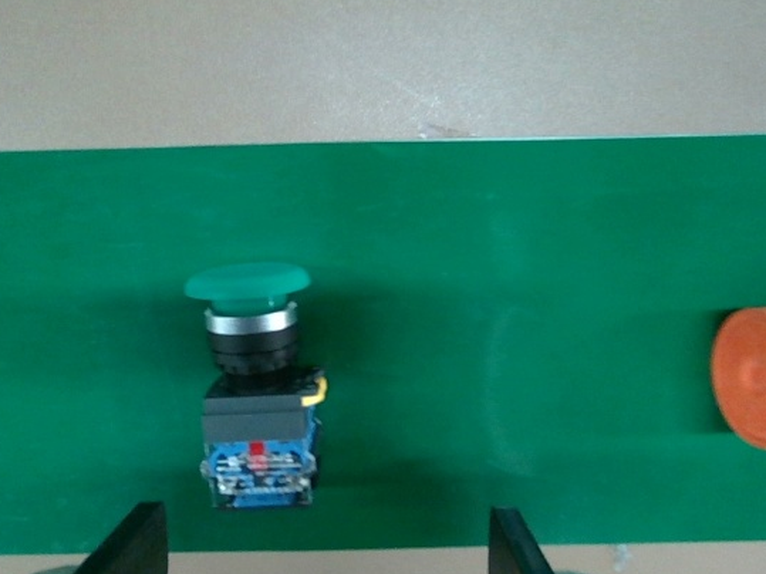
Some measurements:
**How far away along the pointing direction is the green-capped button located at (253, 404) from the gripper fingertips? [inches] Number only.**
0.2

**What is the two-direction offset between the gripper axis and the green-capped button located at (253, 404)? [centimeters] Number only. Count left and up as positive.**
2.4, 3.4

